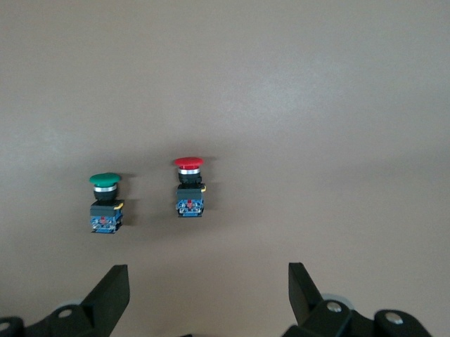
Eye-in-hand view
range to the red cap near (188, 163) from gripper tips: 8in.
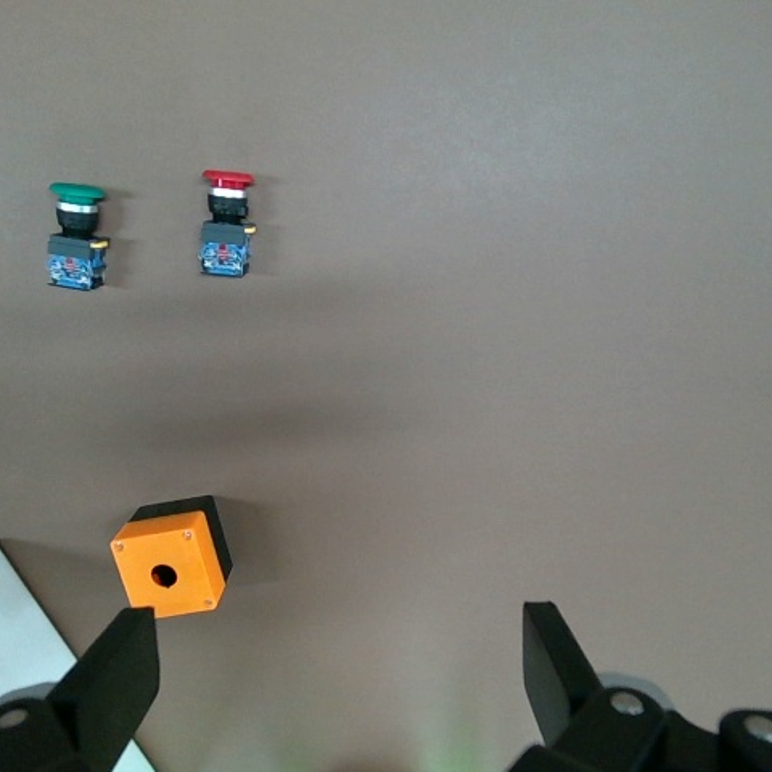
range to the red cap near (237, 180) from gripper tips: 15in.
